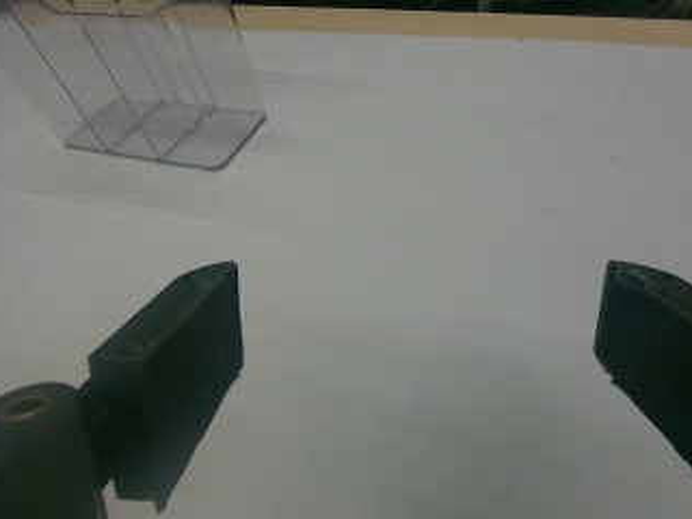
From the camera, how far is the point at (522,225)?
212 millimeters
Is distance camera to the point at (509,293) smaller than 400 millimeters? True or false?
true
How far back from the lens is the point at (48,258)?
251 millimeters
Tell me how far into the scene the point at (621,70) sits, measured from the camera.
281 millimeters
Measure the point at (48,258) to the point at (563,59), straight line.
327 millimeters
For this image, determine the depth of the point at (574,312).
180 millimeters
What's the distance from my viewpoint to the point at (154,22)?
223 millimeters
